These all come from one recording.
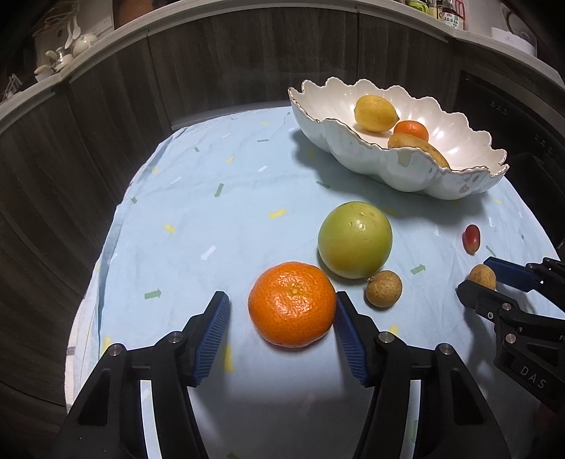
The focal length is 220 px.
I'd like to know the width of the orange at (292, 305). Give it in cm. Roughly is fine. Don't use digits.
four centimetres
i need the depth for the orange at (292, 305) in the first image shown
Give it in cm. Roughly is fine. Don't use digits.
nine centimetres
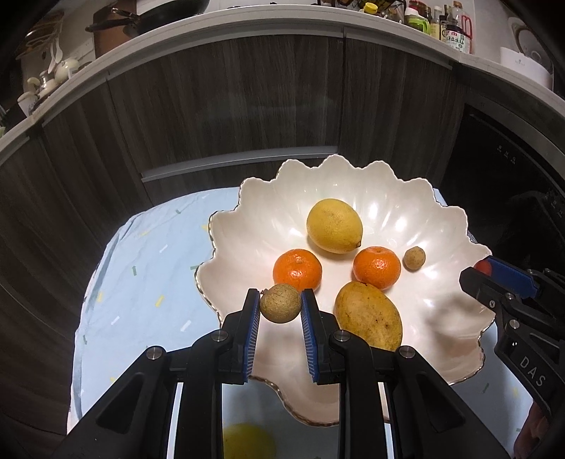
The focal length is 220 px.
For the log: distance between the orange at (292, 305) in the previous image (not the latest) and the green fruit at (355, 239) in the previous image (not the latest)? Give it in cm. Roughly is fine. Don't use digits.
five centimetres
